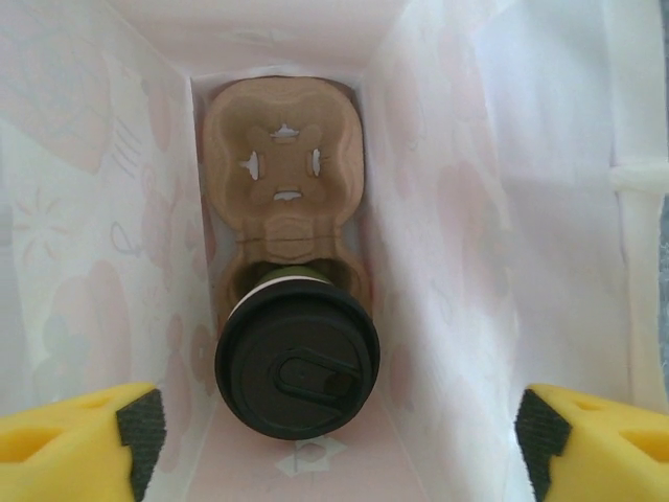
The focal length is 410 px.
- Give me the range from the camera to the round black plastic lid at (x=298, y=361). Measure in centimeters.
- 20.1 centimeters
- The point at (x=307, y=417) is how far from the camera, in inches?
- 8.2 inches
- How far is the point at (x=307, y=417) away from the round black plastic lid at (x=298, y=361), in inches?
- 1.3 inches
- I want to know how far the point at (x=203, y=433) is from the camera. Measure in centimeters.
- 22.3 centimeters
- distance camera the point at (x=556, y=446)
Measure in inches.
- 3.1 inches
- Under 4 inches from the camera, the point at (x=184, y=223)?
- No
